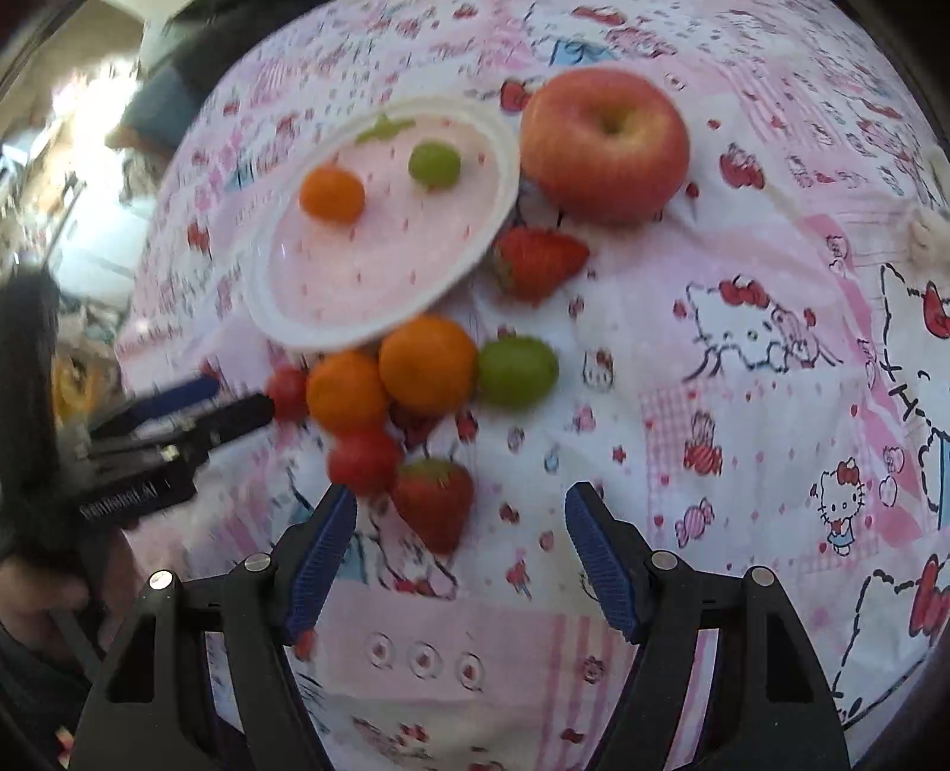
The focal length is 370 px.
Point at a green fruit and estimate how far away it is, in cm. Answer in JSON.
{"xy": [518, 369], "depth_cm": 13.7}
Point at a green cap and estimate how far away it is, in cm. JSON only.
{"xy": [433, 471], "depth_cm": 13.7}
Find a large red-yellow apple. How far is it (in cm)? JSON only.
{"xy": [603, 143], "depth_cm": 11.3}
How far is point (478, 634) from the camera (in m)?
0.125
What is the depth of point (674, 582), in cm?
6.3
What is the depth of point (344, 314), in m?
0.201
